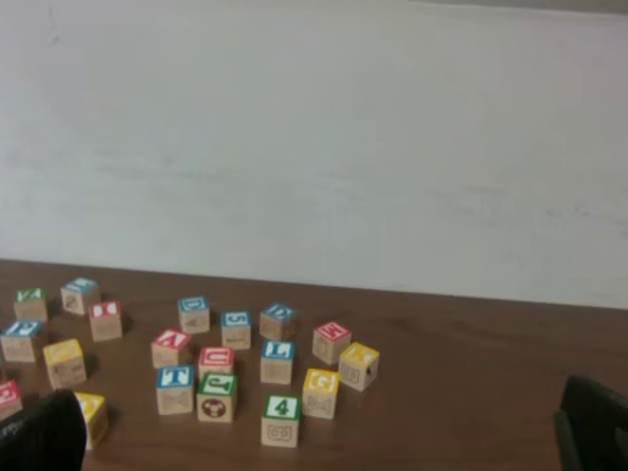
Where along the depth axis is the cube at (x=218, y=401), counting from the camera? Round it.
16in

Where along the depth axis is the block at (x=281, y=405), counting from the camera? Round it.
15in

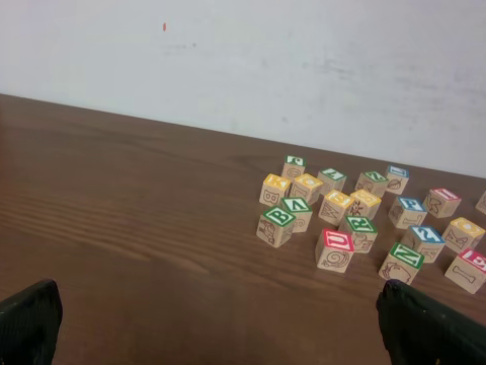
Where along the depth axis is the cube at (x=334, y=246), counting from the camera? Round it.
13in

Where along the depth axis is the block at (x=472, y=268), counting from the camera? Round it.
13in

